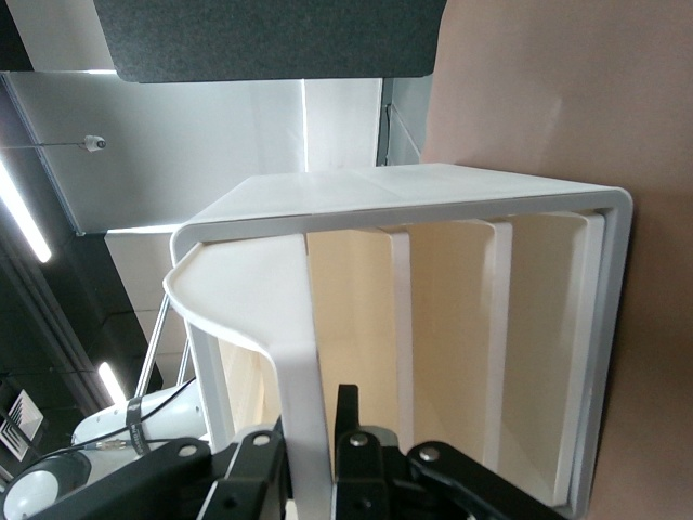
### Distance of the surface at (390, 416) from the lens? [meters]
0.321 m.

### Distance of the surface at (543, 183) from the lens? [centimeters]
30.8 cm.

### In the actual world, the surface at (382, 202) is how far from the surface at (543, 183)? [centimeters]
12.7 cm.

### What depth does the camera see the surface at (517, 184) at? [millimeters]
310 mm.

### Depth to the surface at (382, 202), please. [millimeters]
274 mm.

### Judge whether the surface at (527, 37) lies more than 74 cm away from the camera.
No.

